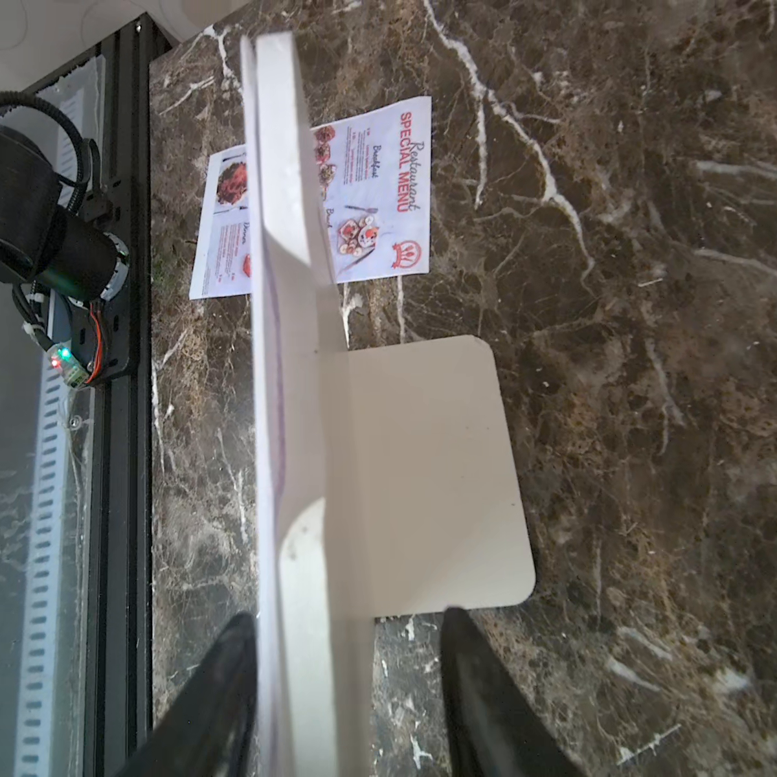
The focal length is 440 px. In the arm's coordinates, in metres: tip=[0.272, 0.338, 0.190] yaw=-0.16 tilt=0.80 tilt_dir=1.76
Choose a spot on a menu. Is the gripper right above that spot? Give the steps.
Menu: pixel (371, 149)
Going straight down, the gripper lands at: (446, 565)
Offset right in the image ≈ -0.042 m
Offset up in the image ≈ 0.286 m
Image right, in the arm's axes = (cos(yaw), sin(yaw)) = (cos(-0.16), sin(-0.16)) = (0.987, -0.159)
Image up, in the arm's axes = (-sin(yaw), cos(yaw)) = (0.159, 0.987)
Move = offset right × image right + offset up × image up = -0.042 × (0.987, -0.159) + 0.286 × (0.159, 0.987) = (0.004, 0.289) m
Goal = tip + move = (0.272, 0.338) + (0.004, 0.289) = (0.276, 0.627) m
Distance to move = √(0.004² + 0.289²) = 0.289 m
Lined up (within 0.02 m)? 0.289 ≥ 0.02, so no
